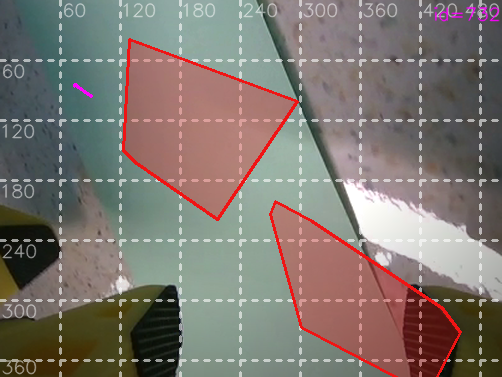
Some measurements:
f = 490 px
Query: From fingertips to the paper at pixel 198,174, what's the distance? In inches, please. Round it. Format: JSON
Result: {"answer_in": 3}
